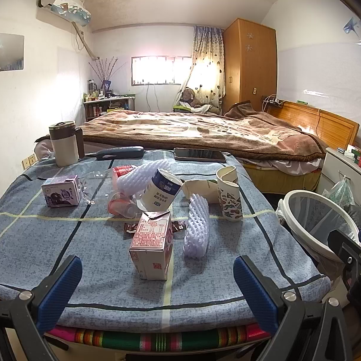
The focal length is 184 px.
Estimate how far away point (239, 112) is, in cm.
189.0
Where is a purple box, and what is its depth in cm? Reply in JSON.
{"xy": [62, 192], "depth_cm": 31.6}
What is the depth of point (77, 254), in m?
0.234
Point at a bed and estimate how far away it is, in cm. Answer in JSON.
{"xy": [204, 130], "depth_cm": 114.5}
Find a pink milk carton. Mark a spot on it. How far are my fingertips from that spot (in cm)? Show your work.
Where the fingertips would meet: pixel (156, 252), depth ≈ 13.1 cm
Pink milk carton: pixel (152, 249), depth ≈ 17.8 cm
Forward = object depth - fingertip depth = 17.8 - 13.1 = 4.7 cm
Right of the fingertips ≈ -0.4 cm
Down from the fingertips ≈ 1.0 cm
Total distance = √(forward² + right² + down²) = √(4.7² + (-0.4)² + 1.0²) = 4.8 cm
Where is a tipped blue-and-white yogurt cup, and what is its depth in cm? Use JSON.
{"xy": [160, 192], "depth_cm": 27.7}
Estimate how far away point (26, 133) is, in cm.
127.6
